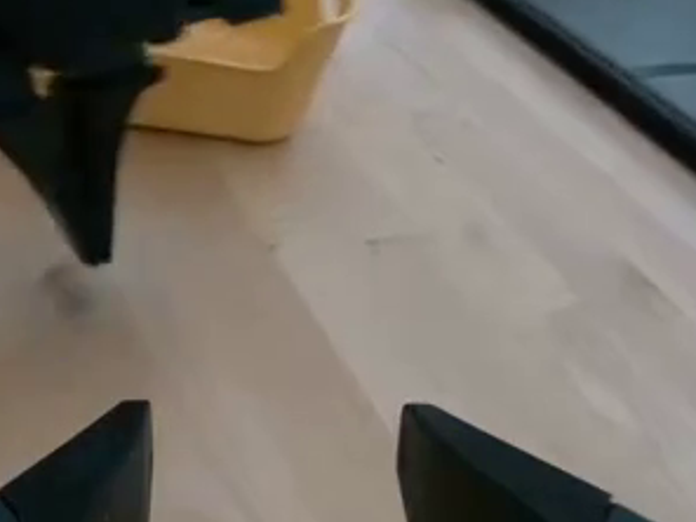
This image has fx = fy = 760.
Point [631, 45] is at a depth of 301.6 cm.
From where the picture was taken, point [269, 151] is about 40.8 cm away.
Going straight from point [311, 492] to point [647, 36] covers 321.4 cm.
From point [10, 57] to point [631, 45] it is 308.7 cm.
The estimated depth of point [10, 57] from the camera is 22.5 cm.
